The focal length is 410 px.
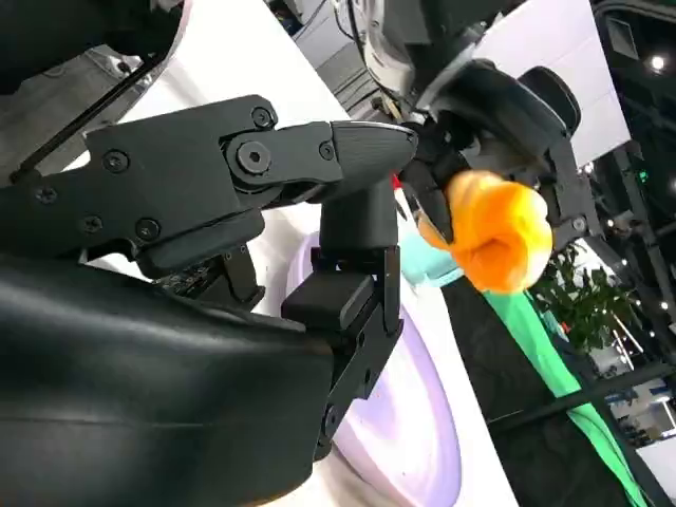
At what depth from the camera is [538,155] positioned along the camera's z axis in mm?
197
